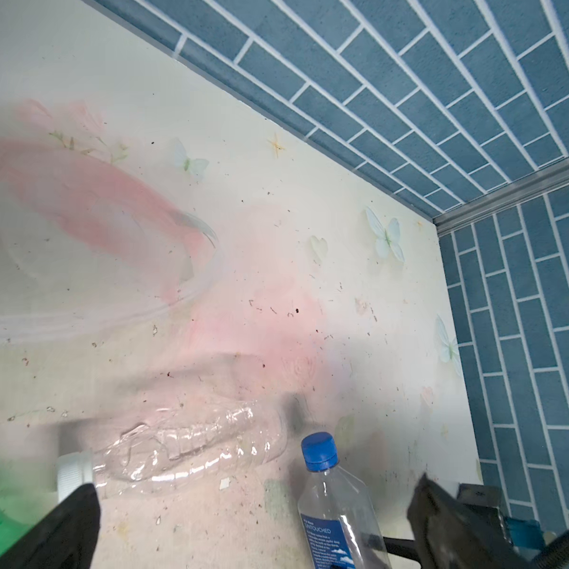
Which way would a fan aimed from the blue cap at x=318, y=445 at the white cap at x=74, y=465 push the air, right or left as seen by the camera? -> left
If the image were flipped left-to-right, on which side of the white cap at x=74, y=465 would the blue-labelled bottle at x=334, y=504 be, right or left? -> left
